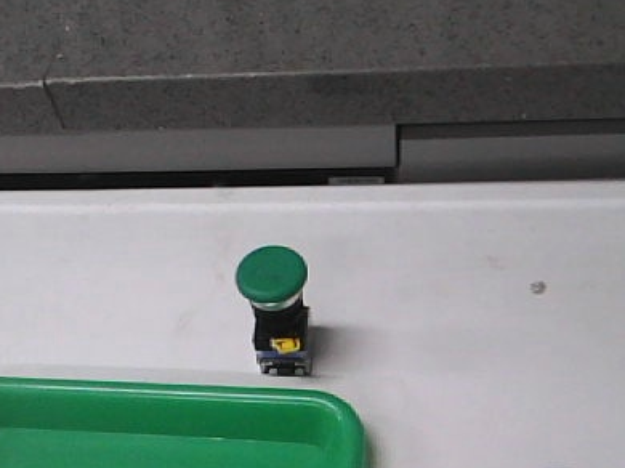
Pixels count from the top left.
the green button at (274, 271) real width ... 3.7 cm
